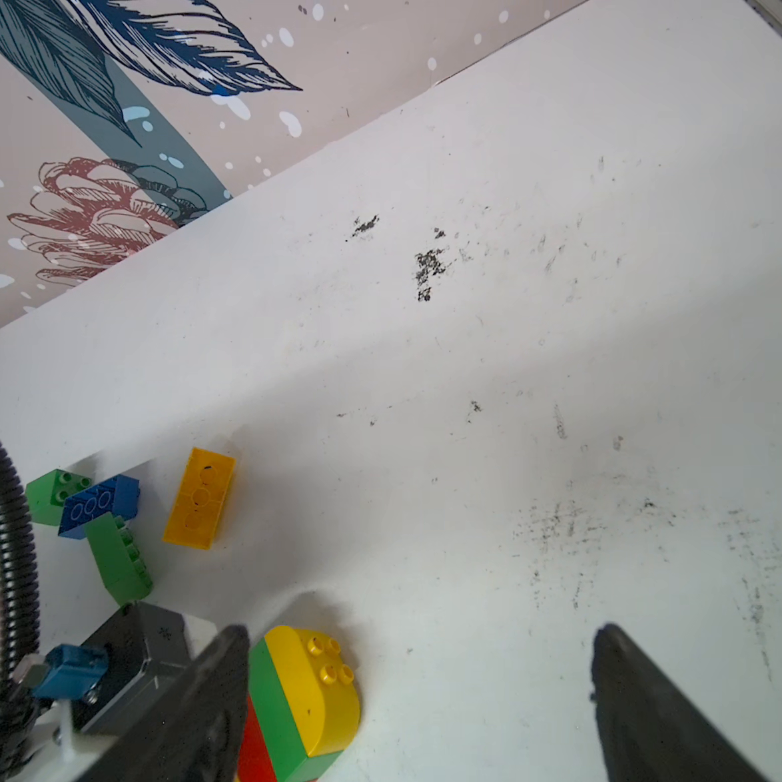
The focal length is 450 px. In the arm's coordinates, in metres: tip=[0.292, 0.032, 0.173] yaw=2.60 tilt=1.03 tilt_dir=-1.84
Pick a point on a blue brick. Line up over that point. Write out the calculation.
Blue brick: at (114, 495)
Where the gripper would land: (554, 657)
Error right in the picture ~ -0.335 m
Error up in the picture ~ 0.105 m
Picture right, in the arm's axes = (cos(yaw), sin(yaw)) = (cos(2.60), sin(2.60)) = (-0.857, 0.516)
Picture up, in the arm's axes = (-sin(yaw), cos(yaw)) = (-0.516, -0.857)
Move = error right * picture right + error up * picture up = -0.335 * (-0.857, 0.516) + 0.105 * (-0.516, -0.857) = (0.233, -0.263) m
Goal = tip + move = (0.292, 0.032) + (0.233, -0.263) = (0.525, -0.231) m
Distance to move = sqrt(0.233**2 + (-0.263)**2) = 0.351 m
Lined up before the move (within 0.02 m)? 0.351 >= 0.02, so no
